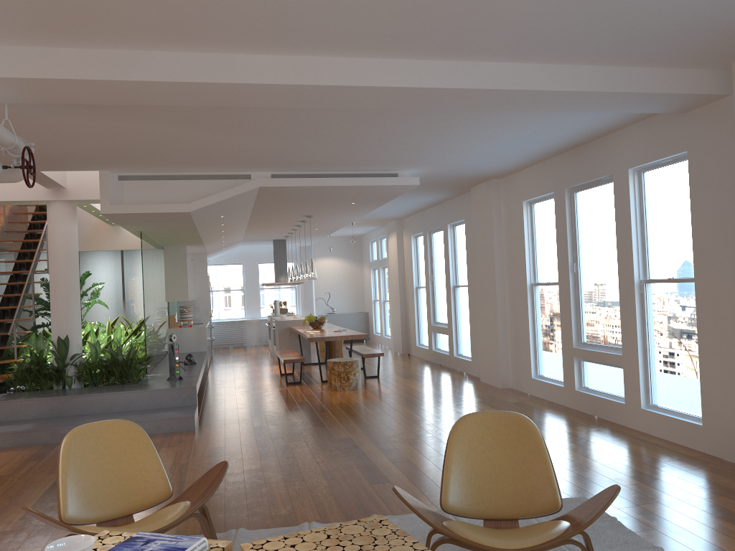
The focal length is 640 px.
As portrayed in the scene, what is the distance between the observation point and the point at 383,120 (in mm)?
5031

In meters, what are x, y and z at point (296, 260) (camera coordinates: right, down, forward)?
(-1.89, -0.41, 16.86)

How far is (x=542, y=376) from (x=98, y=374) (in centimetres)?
522

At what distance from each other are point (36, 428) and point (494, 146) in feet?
17.3

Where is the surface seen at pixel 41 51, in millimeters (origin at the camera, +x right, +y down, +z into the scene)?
(-1789, -1232, 3497)

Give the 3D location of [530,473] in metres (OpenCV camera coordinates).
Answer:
(0.78, 0.94, 3.02)

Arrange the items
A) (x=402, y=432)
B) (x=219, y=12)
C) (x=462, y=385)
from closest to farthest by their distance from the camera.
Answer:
(x=219, y=12) < (x=402, y=432) < (x=462, y=385)

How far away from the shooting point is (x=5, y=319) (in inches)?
328

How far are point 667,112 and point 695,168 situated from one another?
0.48m

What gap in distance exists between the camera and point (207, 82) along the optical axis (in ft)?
12.1

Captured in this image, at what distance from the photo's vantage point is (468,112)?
4914 mm

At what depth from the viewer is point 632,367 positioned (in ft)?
18.7

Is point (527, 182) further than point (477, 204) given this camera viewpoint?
No

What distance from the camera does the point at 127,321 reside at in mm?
11231

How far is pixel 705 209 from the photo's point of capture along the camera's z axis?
4.77m

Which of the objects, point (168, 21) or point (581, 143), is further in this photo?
point (581, 143)

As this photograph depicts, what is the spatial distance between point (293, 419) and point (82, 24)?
4667 mm

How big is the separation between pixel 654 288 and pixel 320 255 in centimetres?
1157

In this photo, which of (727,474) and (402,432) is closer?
(727,474)

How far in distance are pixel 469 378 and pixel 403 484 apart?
16.0 feet

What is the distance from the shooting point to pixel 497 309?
822cm

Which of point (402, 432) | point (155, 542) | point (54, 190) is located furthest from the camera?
point (54, 190)

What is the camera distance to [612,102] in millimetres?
4526
